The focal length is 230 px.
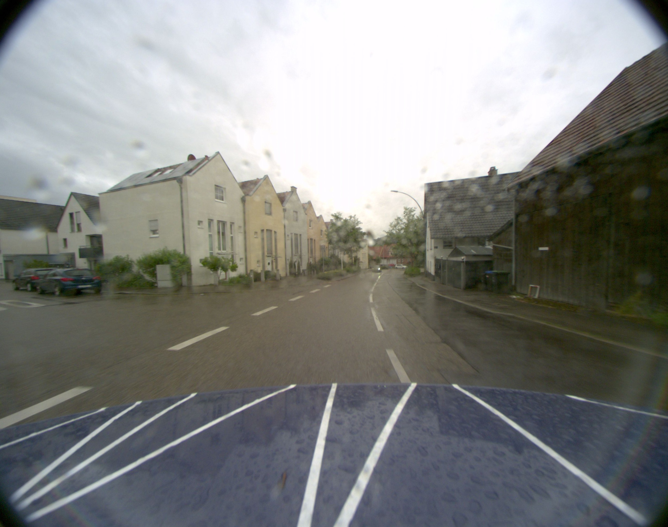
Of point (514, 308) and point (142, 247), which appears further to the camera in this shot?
point (142, 247)

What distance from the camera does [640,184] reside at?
236 inches

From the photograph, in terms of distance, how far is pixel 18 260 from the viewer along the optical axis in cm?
2465

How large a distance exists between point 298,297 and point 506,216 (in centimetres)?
1740

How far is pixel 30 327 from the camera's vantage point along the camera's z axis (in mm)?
7028

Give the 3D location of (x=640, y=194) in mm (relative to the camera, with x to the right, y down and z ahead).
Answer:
(7841, -1840, 6019)

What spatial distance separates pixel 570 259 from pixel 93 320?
53.3 feet

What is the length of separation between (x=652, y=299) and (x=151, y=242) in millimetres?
24396

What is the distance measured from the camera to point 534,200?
31.7 ft

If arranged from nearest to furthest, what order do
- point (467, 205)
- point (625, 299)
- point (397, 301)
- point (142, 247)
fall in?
point (625, 299)
point (397, 301)
point (142, 247)
point (467, 205)

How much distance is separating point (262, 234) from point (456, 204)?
17.7m

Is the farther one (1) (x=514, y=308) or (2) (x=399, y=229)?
(2) (x=399, y=229)

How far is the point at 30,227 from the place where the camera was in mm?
28021

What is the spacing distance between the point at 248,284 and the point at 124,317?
886 centimetres

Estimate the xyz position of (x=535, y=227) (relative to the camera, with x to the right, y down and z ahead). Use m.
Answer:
(8.23, -1.60, 9.64)

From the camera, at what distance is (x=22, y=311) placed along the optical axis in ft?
30.6

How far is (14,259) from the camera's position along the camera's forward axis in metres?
25.1

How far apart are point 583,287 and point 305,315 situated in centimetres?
912

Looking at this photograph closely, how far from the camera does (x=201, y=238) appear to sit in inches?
658

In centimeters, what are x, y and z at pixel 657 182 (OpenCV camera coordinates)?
(777, -201, 566)

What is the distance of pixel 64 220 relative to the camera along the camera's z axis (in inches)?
1087

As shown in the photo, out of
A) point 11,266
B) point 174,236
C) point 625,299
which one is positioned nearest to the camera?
point 625,299
